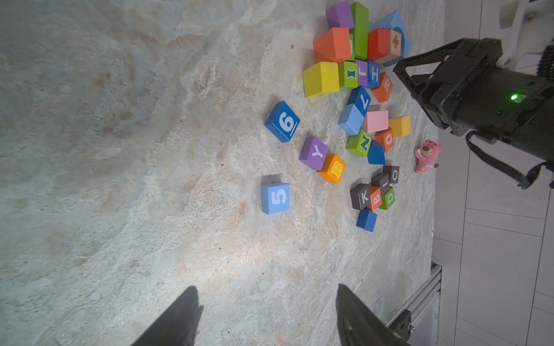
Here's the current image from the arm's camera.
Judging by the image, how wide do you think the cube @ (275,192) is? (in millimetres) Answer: 33
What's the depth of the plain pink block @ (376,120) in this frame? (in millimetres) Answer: 299
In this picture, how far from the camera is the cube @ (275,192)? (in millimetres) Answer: 210
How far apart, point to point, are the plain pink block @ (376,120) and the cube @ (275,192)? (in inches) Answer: 8.2
